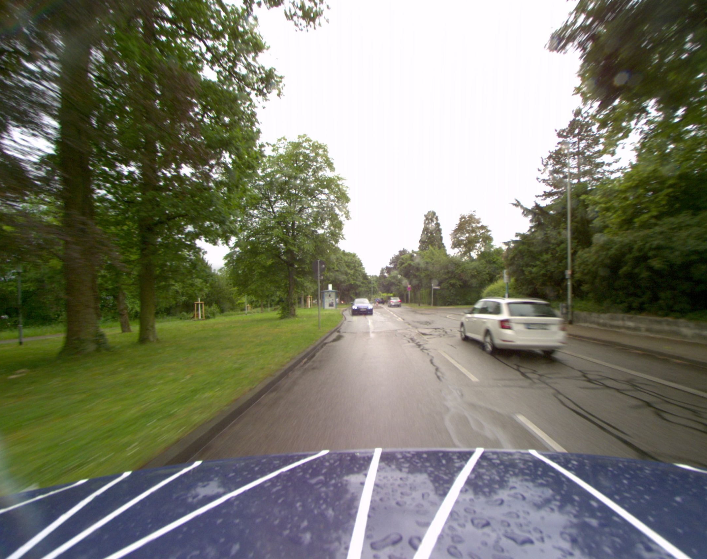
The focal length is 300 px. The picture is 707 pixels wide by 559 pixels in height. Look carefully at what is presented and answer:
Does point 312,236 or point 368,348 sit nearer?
point 368,348

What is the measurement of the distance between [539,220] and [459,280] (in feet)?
73.8

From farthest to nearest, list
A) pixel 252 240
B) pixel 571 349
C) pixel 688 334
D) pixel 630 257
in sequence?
pixel 252 240 > pixel 630 257 > pixel 688 334 > pixel 571 349

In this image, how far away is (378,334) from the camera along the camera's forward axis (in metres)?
12.5

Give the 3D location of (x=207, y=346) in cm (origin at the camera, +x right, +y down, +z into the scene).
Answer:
(-464, 220, 1002)

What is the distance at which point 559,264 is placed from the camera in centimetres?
1515

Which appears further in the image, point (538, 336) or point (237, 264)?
point (237, 264)

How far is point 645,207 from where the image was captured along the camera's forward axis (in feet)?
34.0

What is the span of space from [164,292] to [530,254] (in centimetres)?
1735

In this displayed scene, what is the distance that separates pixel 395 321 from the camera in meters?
19.0

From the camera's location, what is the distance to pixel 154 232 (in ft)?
38.7

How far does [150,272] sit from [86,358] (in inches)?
148

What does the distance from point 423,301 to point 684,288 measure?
1626 inches

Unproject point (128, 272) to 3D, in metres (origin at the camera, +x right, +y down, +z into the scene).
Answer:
(-8.40, -0.23, 12.16)

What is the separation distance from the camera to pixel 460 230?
132 ft

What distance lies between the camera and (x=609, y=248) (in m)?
10.2

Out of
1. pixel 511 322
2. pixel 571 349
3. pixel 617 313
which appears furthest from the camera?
pixel 617 313

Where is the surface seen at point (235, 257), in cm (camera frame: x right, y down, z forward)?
(-815, -149, 2206)

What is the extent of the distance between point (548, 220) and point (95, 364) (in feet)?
70.0

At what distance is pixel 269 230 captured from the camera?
66.4 feet

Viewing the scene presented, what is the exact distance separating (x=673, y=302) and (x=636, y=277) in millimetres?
1947

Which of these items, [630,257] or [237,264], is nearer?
[630,257]

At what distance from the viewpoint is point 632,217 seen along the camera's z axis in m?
10.6
